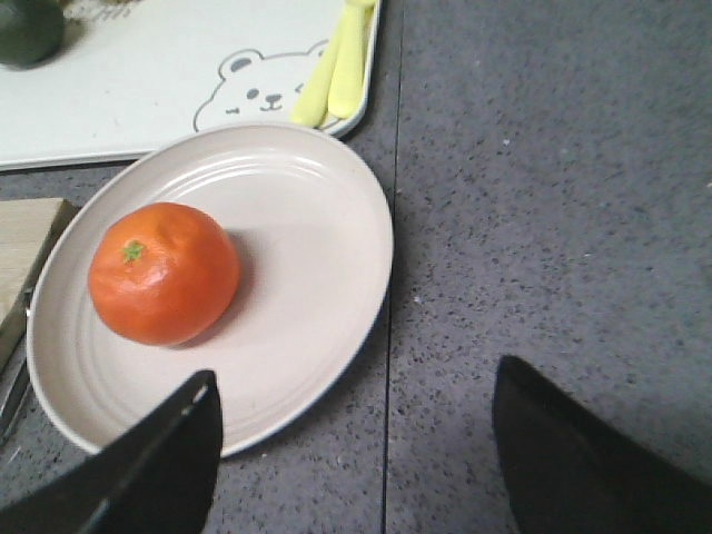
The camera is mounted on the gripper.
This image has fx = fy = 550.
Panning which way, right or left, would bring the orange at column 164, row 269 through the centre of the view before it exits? left
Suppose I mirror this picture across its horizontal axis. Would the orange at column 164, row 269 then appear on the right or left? left
